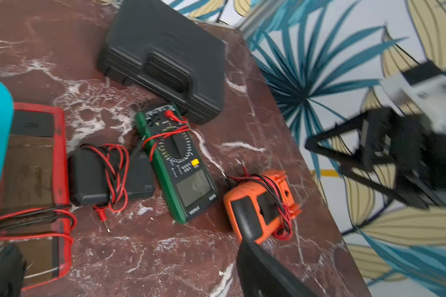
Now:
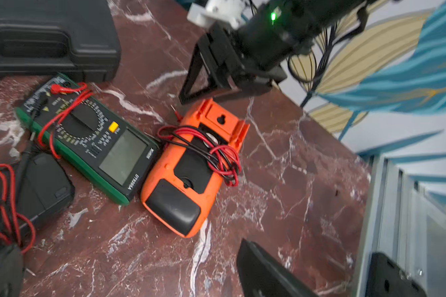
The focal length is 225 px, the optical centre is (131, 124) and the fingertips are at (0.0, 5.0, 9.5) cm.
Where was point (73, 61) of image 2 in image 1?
[187, 100]
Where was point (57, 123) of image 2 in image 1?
[161, 138]
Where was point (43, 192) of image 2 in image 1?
[137, 180]
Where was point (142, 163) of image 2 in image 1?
[204, 200]
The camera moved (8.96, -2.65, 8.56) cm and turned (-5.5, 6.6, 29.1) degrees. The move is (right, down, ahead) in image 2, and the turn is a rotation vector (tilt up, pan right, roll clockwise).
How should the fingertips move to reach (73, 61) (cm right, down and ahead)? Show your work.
In image 1: (187, 100)
Lens distortion: small
Without the rotation = (187, 100) rotated by (5.5, -6.6, -29.1) degrees = (138, 61)
Disparity in x = 138 - 73 = 65 px
Pixels from centre = 138 - 131 = 7 px
Depth = (focal length × move right - pixels from centre × move ahead) / disparity = (225 × 8.96 - 7 × 8.56) / 65 = (2016 - 59.92) / 65 = 1956.08 / 65 = 30.1 cm
Right of the camera ≈ -7.7 cm
Down from the camera ≈ -8.0 cm
From the fingertips = (right, down, depth) - fingertips = (-7.7, -8.0, 30.1) - (0.0, 5.0, 9.5) = (-7.7, -13.0, 20.6) cm
Is that point where the fingertips would close? no
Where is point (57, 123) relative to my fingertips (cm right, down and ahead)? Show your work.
In image 1: (161, 138)
Lens distortion: small
Without the rotation = (161, 138) rotated by (5.5, -6.6, -29.1) degrees = (134, 107)
Disparity in x = 134 - 57 = 77 px
Pixels from centre = 134 - 131 = 3 px
Depth = (focal length × move right - pixels from centre × move ahead) / disparity = (225 × 8.96 - 3 × 8.56) / 77 = (2016 - 25.68) / 77 = 1990.32 / 77 = 25.8 cm
Right of the camera = (x - centre x) × depth / focal length = (57 - 131) × 25.8 / 225 = -8.5 cm
Down from the camera = (y - centre y) × depth / focal length = (123 - 124) × 25.8 / 225 = -0.1 cm
From the fingertips = (right, down, depth) - fingertips = (-8.5, -0.1, 25.8) - (0.0, 5.0, 9.5) = (-8.5, -5.1, 16.3) cm
Is that point where the fingertips would close? no
